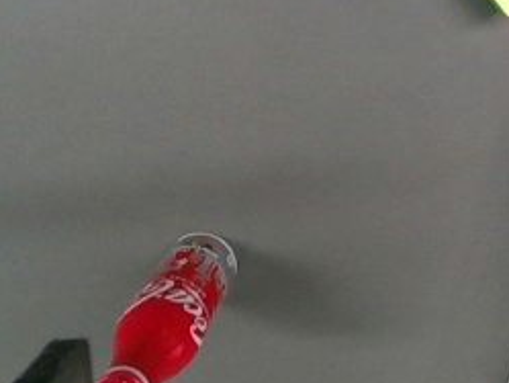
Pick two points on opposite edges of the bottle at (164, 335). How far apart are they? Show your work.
Actual size ≈ 5.1 cm
Edges: (127, 307), (192, 357)
Size in the image = √((192 − 127)² + (357 − 307)²) = 82 px
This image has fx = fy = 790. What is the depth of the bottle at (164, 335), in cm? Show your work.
Distance from the camera = focal length × actual size ÷ size in the image = 790 × 5.1 ÷ 82 = 49.1 cm
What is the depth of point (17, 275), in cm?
60.1
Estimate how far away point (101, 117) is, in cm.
57.6
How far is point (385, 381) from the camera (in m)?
0.61
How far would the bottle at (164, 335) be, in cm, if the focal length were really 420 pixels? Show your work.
Distance from the camera = focal length × actual size ÷ size in the image = 420 × 5.1 ÷ 82 = 26.1 cm
